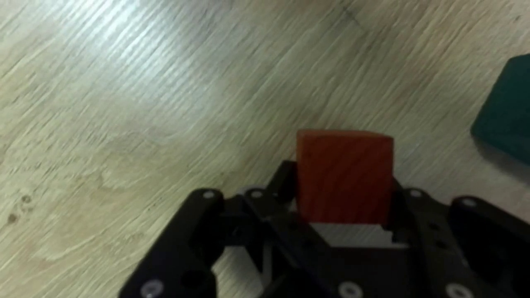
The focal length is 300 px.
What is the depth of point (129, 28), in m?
0.147
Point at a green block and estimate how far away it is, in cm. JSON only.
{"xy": [507, 111], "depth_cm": 16.1}
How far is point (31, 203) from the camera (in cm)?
14.9
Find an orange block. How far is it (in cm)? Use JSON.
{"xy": [345, 178], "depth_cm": 13.1}
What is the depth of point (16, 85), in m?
0.143
